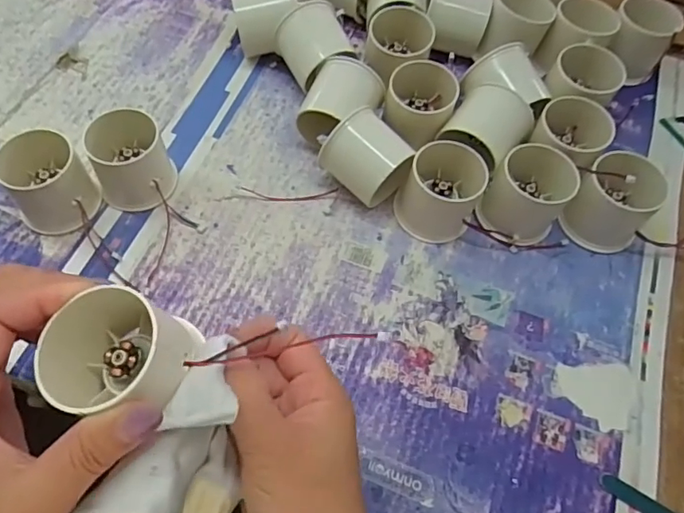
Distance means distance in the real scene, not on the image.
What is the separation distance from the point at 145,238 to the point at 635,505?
1.143 feet

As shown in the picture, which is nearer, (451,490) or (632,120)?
(451,490)

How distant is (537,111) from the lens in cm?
39.8

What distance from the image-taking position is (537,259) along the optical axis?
0.392m

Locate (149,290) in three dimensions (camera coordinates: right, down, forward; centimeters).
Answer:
(-12.9, 2.3, 34.7)

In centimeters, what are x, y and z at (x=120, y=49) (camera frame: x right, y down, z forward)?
(-19.2, -17.9, 44.7)

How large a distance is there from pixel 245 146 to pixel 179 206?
2.96 inches

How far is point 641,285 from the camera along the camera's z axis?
0.392 m

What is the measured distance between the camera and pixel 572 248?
39.8cm

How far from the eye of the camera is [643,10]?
447 millimetres

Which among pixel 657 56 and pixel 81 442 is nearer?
pixel 81 442

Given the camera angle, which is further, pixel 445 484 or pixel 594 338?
pixel 594 338

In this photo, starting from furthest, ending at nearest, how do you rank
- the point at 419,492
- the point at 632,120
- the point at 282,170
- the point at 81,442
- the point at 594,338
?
the point at 632,120 → the point at 282,170 → the point at 594,338 → the point at 419,492 → the point at 81,442

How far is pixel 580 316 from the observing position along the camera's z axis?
37.4cm

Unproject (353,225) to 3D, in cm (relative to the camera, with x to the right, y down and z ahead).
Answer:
(0.8, -2.3, 39.2)

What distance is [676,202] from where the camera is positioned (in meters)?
0.426

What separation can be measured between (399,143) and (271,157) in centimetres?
10.4

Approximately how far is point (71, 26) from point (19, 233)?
217mm

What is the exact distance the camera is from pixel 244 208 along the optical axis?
38.7 cm

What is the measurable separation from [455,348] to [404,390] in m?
0.046

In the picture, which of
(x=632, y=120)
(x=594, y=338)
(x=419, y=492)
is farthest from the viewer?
(x=632, y=120)

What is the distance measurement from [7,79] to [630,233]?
1.649ft

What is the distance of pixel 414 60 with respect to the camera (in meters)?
0.402
